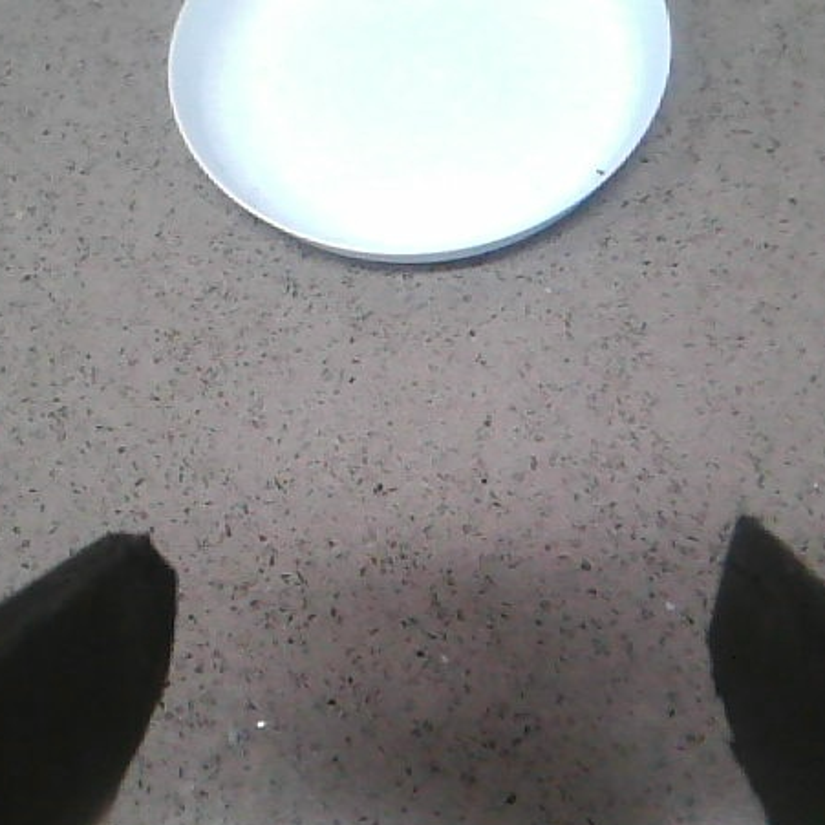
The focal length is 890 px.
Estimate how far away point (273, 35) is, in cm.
36.1
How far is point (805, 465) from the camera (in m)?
0.279
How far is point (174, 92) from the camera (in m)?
0.327
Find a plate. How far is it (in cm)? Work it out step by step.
Location: (388, 128)
Opposite edges: (182, 131), (644, 131)
Span in pixels = 644 - 182 = 462 px
Physical span ≈ 16.4 cm
Distance = focal length · physical span / span in pixels = 890 · 16.4 / 462 = 31.6 cm
